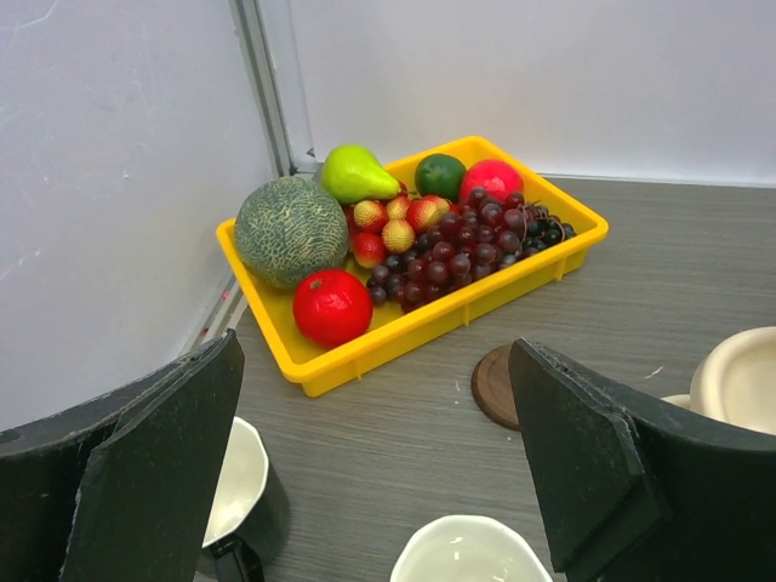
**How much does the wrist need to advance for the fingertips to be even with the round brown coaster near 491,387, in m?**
Looks like 0.127 m.

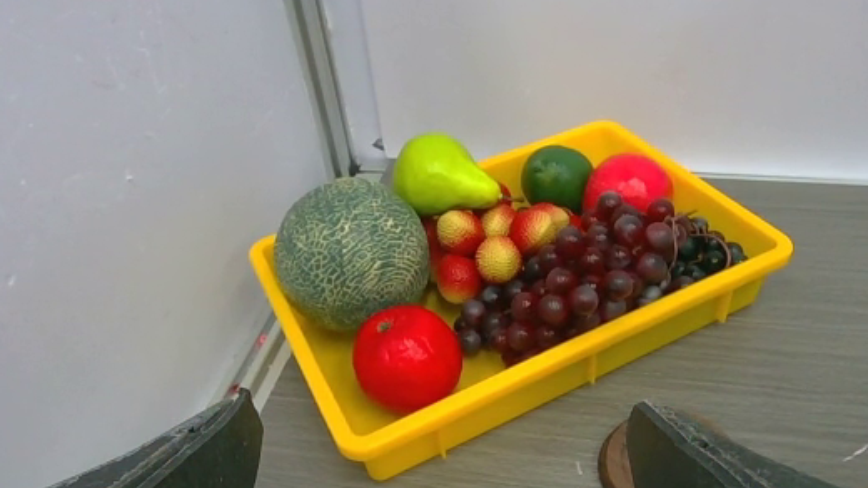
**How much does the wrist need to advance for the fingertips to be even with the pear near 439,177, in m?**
Looks like 0.344 m.

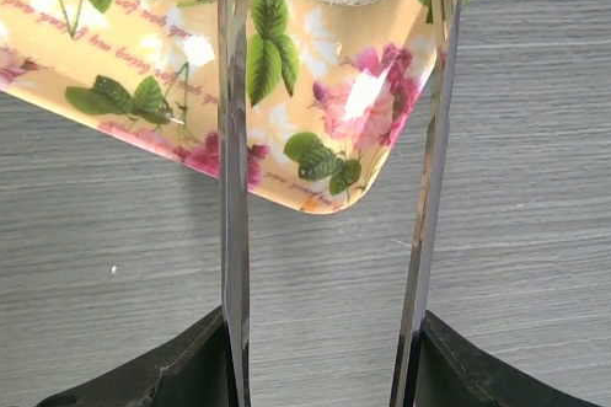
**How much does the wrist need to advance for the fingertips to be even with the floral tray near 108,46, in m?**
Looks like 0.089 m.

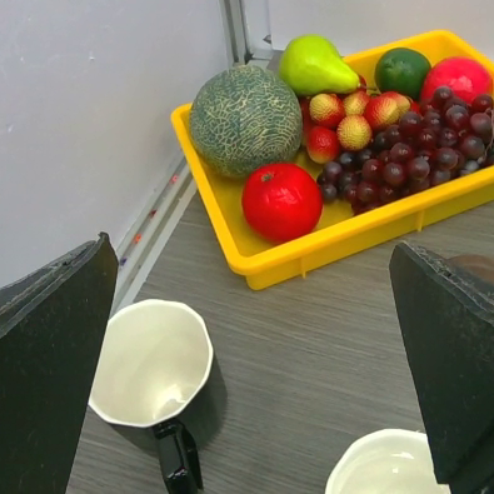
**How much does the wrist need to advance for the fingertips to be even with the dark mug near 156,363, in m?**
Looks like 0.059 m.

